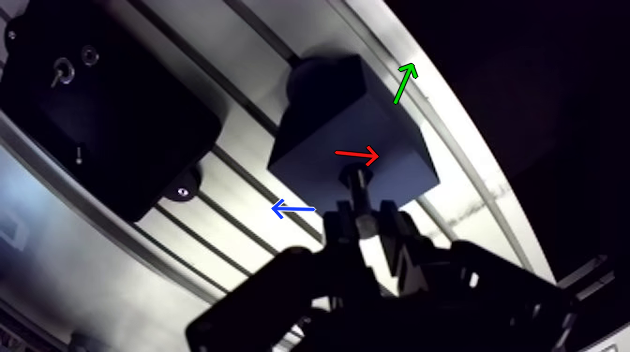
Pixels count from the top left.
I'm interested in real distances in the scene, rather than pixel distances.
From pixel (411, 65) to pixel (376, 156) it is 8.3 centimeters.
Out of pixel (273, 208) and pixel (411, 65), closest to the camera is pixel (411, 65).
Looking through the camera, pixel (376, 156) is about 19.8 centimeters away.
